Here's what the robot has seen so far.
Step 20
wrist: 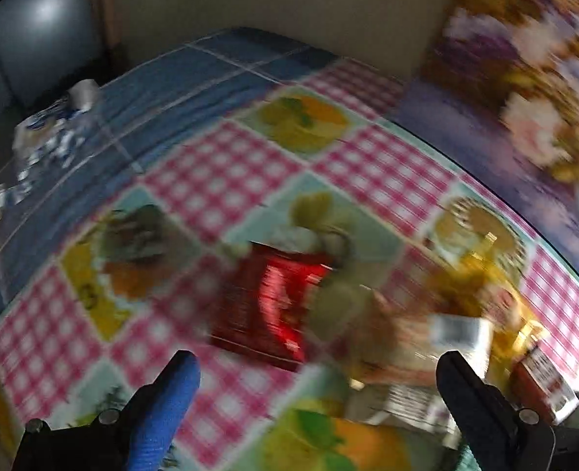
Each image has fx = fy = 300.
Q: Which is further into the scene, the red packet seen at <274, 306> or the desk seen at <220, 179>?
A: the desk
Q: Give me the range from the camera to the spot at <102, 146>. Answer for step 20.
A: about 320 mm
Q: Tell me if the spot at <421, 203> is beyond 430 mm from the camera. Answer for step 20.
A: no
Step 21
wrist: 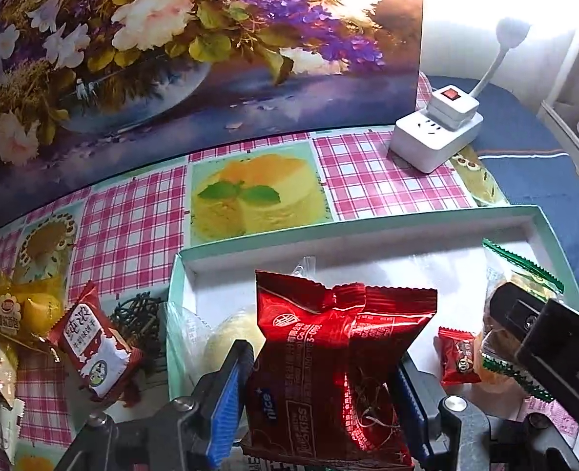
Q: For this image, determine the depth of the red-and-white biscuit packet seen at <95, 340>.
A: about 166 mm
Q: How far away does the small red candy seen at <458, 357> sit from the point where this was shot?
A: about 148 mm
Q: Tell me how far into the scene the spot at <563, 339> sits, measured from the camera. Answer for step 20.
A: about 195 mm
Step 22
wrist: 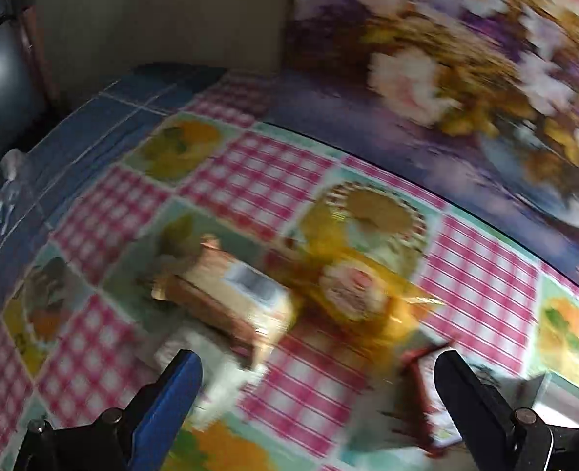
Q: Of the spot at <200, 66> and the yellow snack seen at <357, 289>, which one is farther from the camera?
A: the spot at <200, 66>
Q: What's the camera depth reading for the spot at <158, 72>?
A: about 494 mm
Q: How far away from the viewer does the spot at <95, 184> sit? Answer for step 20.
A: about 285 mm
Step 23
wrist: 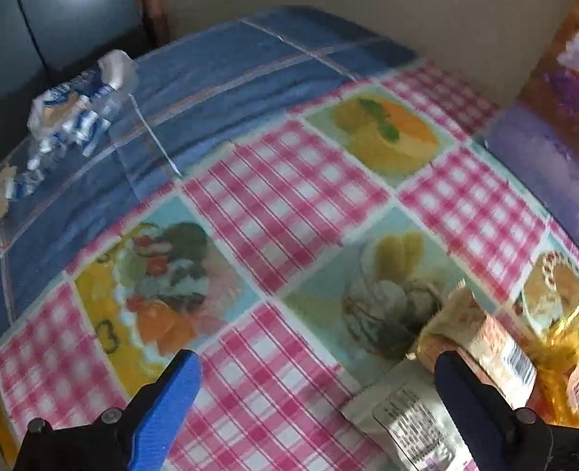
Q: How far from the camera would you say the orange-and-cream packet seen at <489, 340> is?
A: about 133 mm
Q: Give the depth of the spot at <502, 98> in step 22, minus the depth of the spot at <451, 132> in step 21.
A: -45 mm
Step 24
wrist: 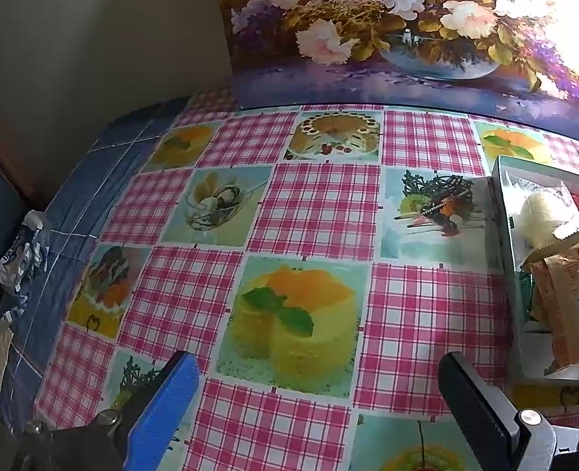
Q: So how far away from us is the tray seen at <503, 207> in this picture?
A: about 222 mm
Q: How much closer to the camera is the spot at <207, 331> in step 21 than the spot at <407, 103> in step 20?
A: 147 mm
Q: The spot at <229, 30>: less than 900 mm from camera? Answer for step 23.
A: yes
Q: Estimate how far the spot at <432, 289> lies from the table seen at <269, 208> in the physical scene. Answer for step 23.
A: about 131 mm
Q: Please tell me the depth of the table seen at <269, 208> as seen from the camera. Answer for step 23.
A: about 222 mm
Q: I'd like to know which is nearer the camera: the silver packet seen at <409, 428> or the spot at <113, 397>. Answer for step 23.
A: the silver packet seen at <409, 428>
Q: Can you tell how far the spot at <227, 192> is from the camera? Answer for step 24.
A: about 349 mm
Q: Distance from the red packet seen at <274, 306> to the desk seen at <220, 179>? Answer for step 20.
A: about 152 mm
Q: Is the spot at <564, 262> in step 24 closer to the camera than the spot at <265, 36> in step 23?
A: yes
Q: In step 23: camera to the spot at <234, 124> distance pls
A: about 270 mm
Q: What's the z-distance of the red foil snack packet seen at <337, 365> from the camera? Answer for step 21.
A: about 87 mm
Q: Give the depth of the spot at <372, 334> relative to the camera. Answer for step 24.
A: about 215 mm
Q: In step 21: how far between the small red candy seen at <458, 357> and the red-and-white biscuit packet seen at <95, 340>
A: about 238 mm
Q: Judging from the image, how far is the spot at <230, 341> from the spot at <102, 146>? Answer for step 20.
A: about 305 mm
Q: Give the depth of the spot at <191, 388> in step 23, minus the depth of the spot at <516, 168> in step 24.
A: -156 mm
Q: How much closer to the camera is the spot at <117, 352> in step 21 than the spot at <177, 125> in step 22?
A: 206 mm
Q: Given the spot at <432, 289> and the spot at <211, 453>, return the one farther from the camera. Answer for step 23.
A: the spot at <432, 289>
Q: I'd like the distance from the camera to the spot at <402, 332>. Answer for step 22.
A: about 172 mm
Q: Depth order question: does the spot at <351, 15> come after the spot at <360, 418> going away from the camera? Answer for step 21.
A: yes
